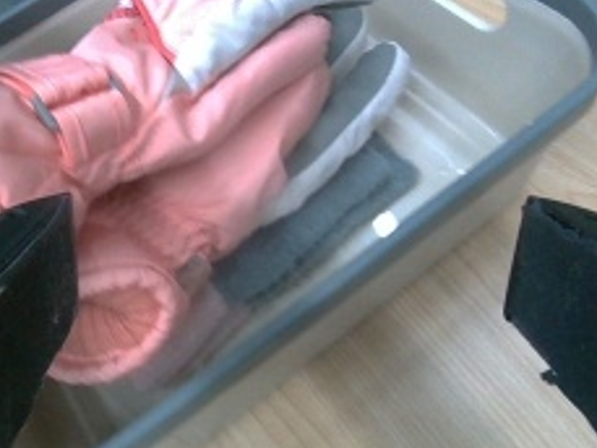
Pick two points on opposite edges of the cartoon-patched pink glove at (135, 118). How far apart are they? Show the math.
Real span ≈ 4.9 cm
Opposite edges: (94, 29), (159, 168)
Span in pixels = √((159 − 94)² + (168 − 29)²) = 153 px
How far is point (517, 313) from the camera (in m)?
0.093
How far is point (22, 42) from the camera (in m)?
0.267
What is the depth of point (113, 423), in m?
0.242
